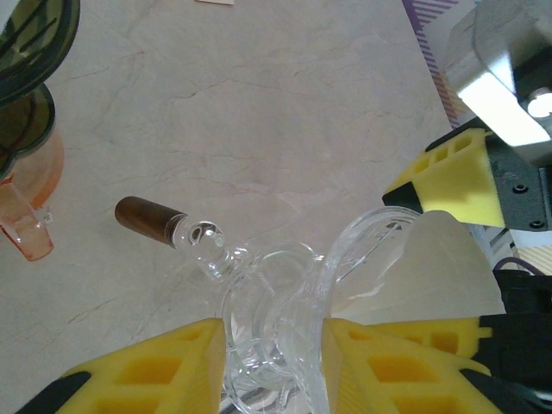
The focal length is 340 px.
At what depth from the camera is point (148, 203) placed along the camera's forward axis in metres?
0.212

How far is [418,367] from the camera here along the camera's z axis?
6.7 centimetres

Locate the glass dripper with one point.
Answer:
(285, 285)

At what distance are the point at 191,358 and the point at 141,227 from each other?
0.495 ft

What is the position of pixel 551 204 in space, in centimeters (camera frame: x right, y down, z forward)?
(13.2, -0.2, 15.8)

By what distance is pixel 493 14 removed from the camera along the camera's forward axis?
0.287 ft

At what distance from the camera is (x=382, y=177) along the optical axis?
1.453 ft

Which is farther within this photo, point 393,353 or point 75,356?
point 75,356

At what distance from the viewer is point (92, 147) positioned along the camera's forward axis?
255mm

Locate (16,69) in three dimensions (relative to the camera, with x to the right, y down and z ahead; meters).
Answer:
(-0.071, -0.039, 0.093)

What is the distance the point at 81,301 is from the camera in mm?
231

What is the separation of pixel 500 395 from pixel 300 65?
1.309ft

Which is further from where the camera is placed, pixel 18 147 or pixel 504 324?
pixel 18 147

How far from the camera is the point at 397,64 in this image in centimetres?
52.2

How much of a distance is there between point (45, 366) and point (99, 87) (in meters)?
0.204

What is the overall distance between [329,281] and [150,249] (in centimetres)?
18.9

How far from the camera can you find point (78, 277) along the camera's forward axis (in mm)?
233

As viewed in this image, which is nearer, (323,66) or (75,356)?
(75,356)
